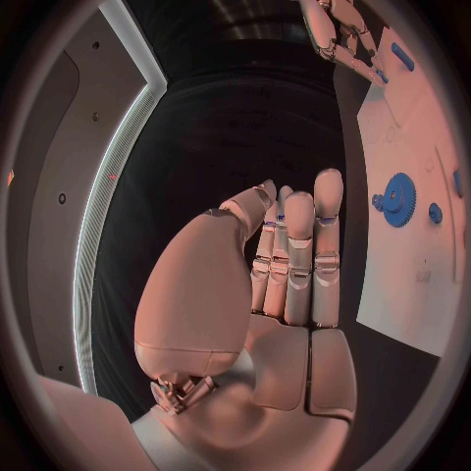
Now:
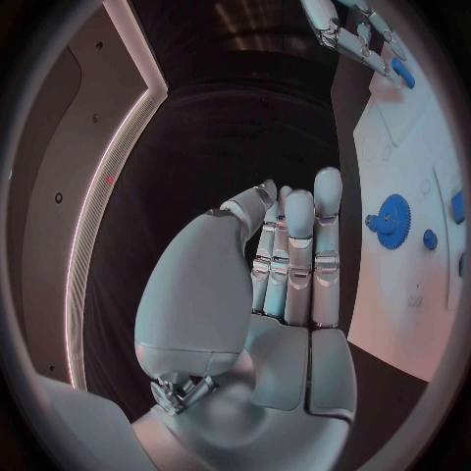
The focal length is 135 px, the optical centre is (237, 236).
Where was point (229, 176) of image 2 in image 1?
[232, 165]
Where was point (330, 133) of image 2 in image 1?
[333, 120]
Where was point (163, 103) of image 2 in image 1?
[163, 97]
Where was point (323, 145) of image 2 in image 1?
[326, 132]
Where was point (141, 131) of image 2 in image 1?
[142, 127]
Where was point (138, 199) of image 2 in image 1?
[142, 194]
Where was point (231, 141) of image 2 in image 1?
[233, 131]
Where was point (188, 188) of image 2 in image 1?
[192, 180]
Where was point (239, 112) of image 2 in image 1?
[241, 101]
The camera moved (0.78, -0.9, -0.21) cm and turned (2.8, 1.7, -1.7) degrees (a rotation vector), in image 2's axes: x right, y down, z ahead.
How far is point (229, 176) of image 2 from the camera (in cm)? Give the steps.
Match in image 1: (232, 165)
Lens distortion: too large to triangulate
Estimated depth ~ 62.1 cm
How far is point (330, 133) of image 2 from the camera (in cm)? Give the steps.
Match in image 1: (333, 120)
Lens distortion: too large to triangulate
Estimated depth ~ 52.8 cm
